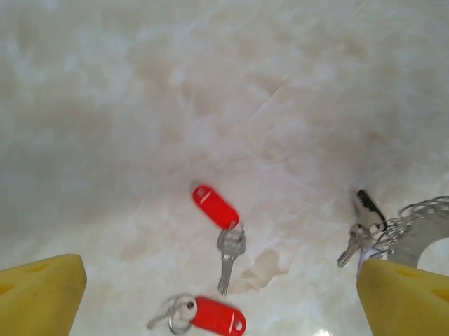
To avoid a collision with the red tag at pixel (205, 196), should the gripper sidestep left or right?
Answer: Right.
Assuming the fingertips can cover 100mm in a straight line, is the key at pixel (231, 243) too far for them to reach? (yes/no)
Answer: Yes.
Would the fingertips end up short of the red tag at pixel (205, 196) if the gripper moved forward exactly 59mm? (yes/no)
Answer: Yes.
